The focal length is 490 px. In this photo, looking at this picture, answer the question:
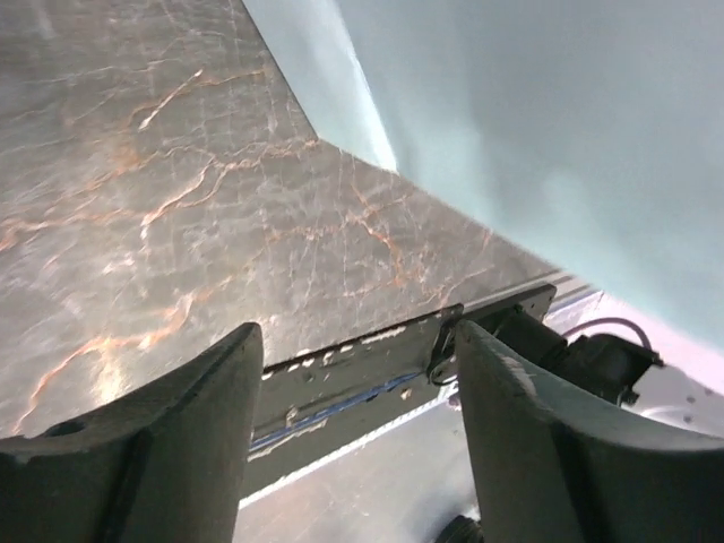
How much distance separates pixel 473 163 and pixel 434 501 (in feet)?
2.083

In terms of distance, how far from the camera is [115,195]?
0.193 m

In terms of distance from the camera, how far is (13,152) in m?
0.164

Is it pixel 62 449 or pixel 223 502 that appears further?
pixel 223 502

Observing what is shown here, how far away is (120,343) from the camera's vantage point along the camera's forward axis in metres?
0.229

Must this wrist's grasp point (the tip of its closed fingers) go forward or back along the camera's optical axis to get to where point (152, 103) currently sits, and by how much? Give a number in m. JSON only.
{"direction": "forward", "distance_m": 0.036}

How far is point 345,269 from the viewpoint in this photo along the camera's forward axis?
1.017 ft

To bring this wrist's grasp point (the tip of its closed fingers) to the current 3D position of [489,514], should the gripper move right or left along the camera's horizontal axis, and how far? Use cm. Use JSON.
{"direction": "right", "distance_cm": 3.1}

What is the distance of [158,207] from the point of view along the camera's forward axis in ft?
0.682

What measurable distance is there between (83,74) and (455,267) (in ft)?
0.969

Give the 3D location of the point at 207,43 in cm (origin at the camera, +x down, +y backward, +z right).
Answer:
(-8.8, -18.8, -5.9)

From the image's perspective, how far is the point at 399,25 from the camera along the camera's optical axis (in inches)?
5.32

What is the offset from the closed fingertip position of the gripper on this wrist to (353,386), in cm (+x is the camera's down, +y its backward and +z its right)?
(7.1, -23.5, -0.5)

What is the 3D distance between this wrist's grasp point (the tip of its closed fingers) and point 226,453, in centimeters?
5.3

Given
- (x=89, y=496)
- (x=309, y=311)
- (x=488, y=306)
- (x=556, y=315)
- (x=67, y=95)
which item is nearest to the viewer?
(x=89, y=496)

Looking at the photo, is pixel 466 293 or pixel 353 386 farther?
pixel 466 293

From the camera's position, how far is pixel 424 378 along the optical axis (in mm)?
452

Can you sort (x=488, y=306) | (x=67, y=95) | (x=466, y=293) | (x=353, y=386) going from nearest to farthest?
(x=67, y=95), (x=353, y=386), (x=466, y=293), (x=488, y=306)

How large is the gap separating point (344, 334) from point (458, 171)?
0.202 metres

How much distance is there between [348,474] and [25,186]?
370mm

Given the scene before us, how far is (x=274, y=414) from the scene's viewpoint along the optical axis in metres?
0.333

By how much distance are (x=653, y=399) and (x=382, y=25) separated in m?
0.366

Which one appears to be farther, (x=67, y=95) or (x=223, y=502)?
(x=67, y=95)

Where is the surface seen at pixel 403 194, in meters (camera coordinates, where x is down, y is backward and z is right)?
(-0.049, -0.308, 0.026)

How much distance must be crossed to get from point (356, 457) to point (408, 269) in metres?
0.198

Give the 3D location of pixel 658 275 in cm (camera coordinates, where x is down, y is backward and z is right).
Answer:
(0.1, -11.8, 7.2)

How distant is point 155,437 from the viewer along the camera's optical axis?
0.244ft
